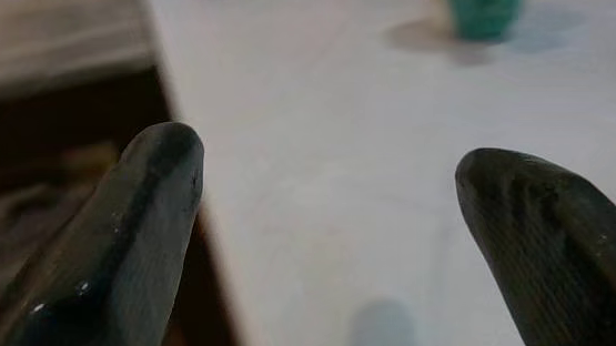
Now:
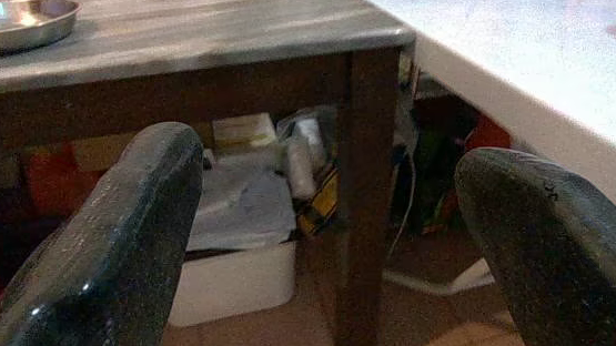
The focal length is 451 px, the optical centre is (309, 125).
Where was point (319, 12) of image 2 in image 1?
[62, 32]
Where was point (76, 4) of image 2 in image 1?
out of view
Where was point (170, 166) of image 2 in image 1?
on the gripper
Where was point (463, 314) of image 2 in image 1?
hidden
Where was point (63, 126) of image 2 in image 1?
out of view
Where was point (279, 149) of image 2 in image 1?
hidden
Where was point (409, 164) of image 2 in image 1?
hidden
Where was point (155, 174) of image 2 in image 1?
on the gripper
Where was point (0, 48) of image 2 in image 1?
out of view
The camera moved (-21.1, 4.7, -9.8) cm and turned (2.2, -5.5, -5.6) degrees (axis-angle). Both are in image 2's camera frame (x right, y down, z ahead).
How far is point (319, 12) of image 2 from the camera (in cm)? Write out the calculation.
Same point in image 1: (62, 32)
Lens distortion: small
Corrected for the turn = (62, 32) rotated by (-2.2, 5.5, 5.6) degrees = (126, 33)
Disparity in x = 126 - 319 = -193 px
Pixels from centre = 126 - 309 = -183 px
Depth = (focal length * move right - pixels from centre * move ahead) / disparity = (451 * (-21.1) - (-183) * (-9.8)) / (-193) = (-9516.1 - 1793.4) / (-193) = -11309.5 / (-193) = 58.6 cm
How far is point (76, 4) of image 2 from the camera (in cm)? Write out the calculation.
Same point in image 1: out of view, so can't triangulate
Estimated depth ≈ 54.6 cm
